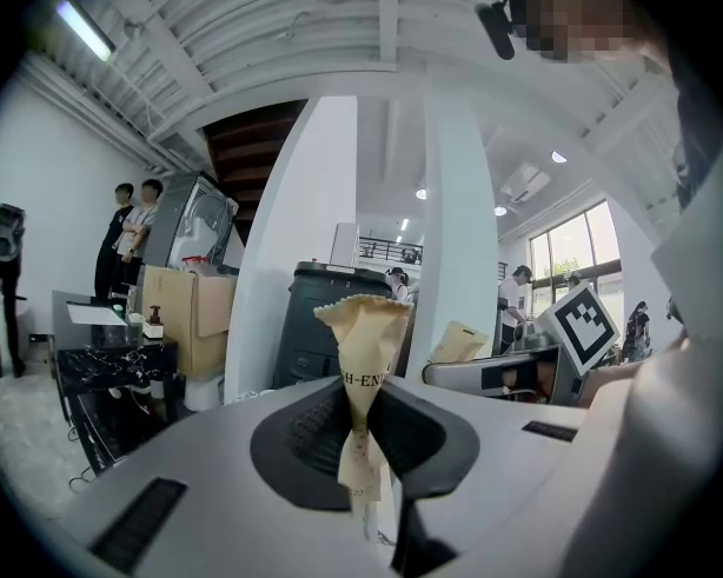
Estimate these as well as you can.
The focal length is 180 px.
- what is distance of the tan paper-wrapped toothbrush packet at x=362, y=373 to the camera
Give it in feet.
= 0.3
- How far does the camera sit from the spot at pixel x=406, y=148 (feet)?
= 13.2
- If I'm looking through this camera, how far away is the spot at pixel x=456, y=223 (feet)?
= 1.7
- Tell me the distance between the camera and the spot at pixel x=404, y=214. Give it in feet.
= 17.9
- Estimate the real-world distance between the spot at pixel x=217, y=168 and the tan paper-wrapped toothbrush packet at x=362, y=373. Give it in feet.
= 9.1
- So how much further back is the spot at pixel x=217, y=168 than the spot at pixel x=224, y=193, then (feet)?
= 0.9
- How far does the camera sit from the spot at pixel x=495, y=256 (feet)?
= 1.7
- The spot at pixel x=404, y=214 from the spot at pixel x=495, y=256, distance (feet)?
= 18.2
